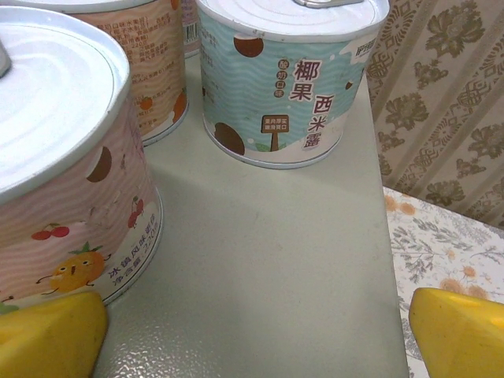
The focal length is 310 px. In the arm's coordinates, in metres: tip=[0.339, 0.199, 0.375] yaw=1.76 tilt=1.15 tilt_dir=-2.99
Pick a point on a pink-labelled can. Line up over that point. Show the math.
Pink-labelled can: pixel (81, 212)
Spot straight below the gripper: (255, 316)
Offset right in the picture ≈ -0.043 m
Offset up in the picture ≈ 0.007 m
Picture right, in the arm's axes = (cos(yaw), sin(yaw)) = (cos(1.76), sin(1.76)) = (-0.188, 0.982)
Picture up, in the arm's axes = (-sin(yaw), cos(yaw)) = (-0.982, -0.188)
Move = offset right × picture right + offset up × picture up = -0.043 × (-0.188, 0.982) + 0.007 × (-0.982, -0.188) = (0.001, -0.044) m
Goal = tip + move = (0.339, 0.199) + (0.001, -0.044) = (0.340, 0.155) m
Length of the move = √(0.001² + (-0.044)²) = 0.044 m
Lined up already (within 0.02 m)? 0.044 ≥ 0.02, so no
